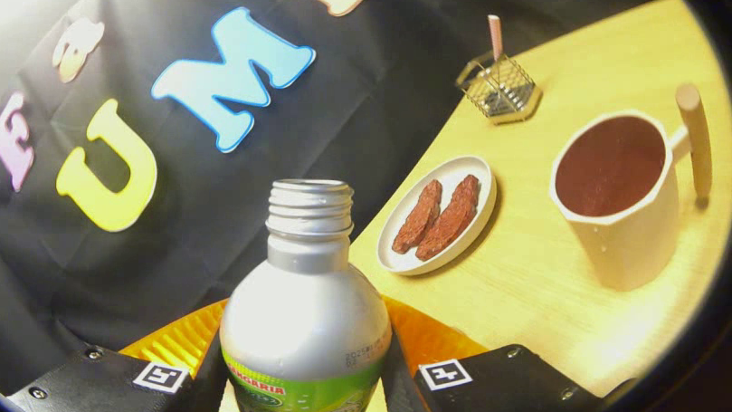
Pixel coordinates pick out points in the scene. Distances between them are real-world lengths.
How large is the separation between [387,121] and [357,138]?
0.084 m

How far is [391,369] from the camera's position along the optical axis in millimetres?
94

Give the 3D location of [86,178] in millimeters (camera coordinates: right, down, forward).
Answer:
(-663, -57, 476)

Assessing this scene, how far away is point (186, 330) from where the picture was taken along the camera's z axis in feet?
0.310

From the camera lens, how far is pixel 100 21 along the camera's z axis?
0.421m

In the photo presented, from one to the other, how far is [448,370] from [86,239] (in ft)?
2.678

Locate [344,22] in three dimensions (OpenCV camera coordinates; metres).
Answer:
(-0.030, -0.517, 0.602)

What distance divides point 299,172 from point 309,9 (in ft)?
1.579

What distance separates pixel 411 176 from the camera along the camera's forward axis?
2.084 feet

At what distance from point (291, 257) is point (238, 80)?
0.619 metres

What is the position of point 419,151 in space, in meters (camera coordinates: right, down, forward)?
(0.127, -0.141, 0.674)

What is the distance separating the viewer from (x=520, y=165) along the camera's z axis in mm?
350

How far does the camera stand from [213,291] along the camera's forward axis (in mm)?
589

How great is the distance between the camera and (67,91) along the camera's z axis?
1.403ft

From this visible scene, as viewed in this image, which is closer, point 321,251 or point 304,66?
point 321,251

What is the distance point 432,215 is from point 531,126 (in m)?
0.211

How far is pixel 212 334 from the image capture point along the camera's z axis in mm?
97

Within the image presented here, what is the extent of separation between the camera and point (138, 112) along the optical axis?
1.639 feet

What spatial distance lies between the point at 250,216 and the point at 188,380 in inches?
22.20

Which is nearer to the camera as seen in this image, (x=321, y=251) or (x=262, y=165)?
(x=321, y=251)
